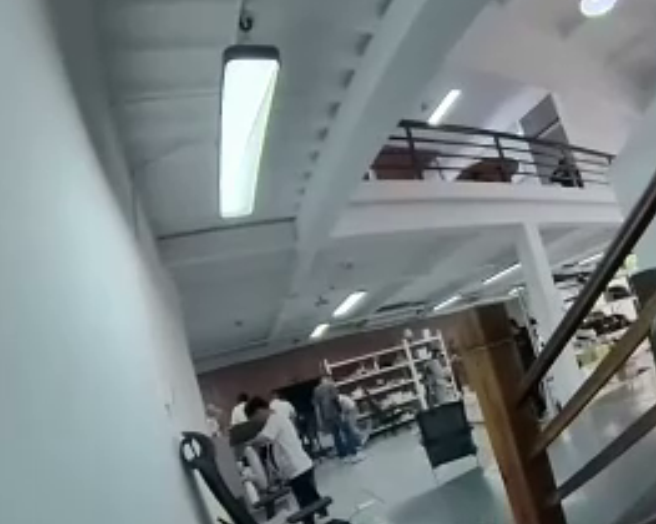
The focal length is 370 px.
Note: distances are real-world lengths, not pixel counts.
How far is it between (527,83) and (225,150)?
14.684 ft

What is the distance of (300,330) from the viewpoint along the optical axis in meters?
6.013

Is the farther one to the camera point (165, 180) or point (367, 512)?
point (367, 512)

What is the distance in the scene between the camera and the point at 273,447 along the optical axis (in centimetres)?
345.8

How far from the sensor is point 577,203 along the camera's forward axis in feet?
14.600

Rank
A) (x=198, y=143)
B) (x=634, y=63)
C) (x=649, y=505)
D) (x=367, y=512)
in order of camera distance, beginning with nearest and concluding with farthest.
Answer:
1. (x=649, y=505)
2. (x=198, y=143)
3. (x=367, y=512)
4. (x=634, y=63)

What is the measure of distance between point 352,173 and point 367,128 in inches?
18.52

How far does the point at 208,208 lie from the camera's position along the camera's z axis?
3069 mm

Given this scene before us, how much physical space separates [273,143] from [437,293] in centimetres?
370.9

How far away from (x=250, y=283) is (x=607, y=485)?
14.601ft

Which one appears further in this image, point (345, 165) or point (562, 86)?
point (562, 86)

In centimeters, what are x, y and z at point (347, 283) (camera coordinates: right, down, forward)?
(26.5, 28.5, 534.3)

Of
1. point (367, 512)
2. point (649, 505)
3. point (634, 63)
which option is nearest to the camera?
point (649, 505)

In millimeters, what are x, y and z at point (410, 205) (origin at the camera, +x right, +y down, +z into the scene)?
(787, -574, 3797)

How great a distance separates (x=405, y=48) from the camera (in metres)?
1.578

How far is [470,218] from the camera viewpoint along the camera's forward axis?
3946 mm

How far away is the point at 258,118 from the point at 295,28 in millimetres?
446

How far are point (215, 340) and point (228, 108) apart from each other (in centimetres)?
479.3

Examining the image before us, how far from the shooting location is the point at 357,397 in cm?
529.4

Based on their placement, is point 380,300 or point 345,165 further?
point 380,300

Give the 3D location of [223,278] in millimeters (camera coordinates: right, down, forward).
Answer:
(-1202, 165, 4649)

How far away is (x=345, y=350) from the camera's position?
602.1 cm

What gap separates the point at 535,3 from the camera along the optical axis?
11.953 feet
